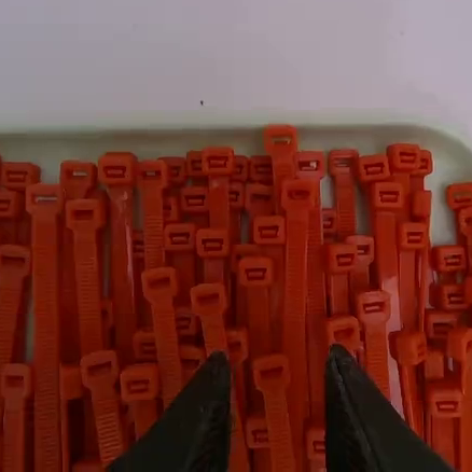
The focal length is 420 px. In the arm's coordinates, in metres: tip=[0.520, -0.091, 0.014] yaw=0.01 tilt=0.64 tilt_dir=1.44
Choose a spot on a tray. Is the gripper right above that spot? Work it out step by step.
Tray: pixel (462, 149)
Spot straight below the gripper: (272, 357)
Error right in the picture ~ 0.064 m
Error up in the picture ~ 0.062 m
Picture right, in the arm's axes = (cos(yaw), sin(yaw)) = (cos(0.01), sin(0.01)) = (1.000, 0.010)
Picture up, in the arm's axes = (-sin(yaw), cos(yaw)) = (-0.010, 1.000)
Move = error right * picture right + error up * picture up = 0.064 * (1.000, 0.010) + 0.062 * (-0.010, 1.000) = (0.063, 0.063) m
Target = tip + move = (0.520, -0.091) + (0.063, 0.063) = (0.583, -0.028) m
Distance to move = sqrt(0.063**2 + 0.063**2) = 0.089 m
Lined up (within 0.02 m)? 0.089 >= 0.02, so no
